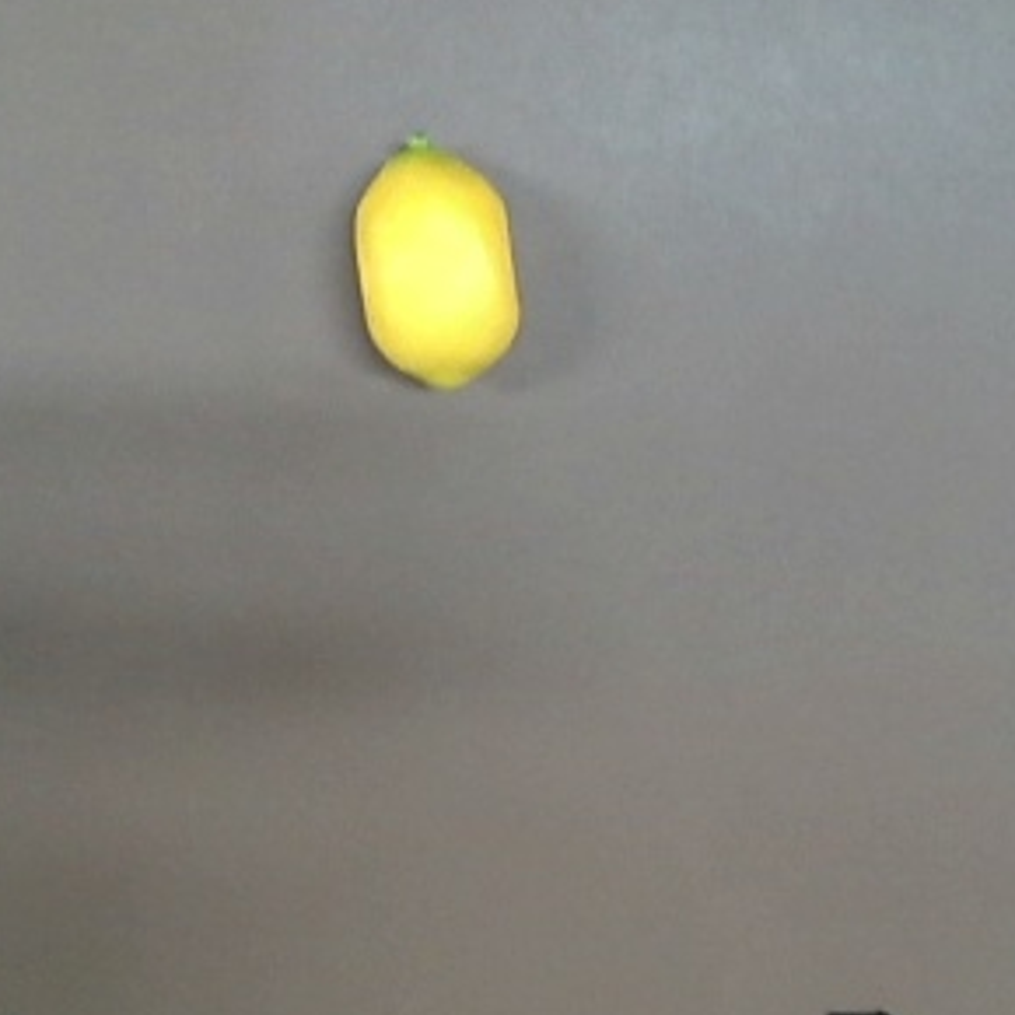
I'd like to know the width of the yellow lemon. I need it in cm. 5.4
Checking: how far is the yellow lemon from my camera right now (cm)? 47.4
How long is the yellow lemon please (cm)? 9.0
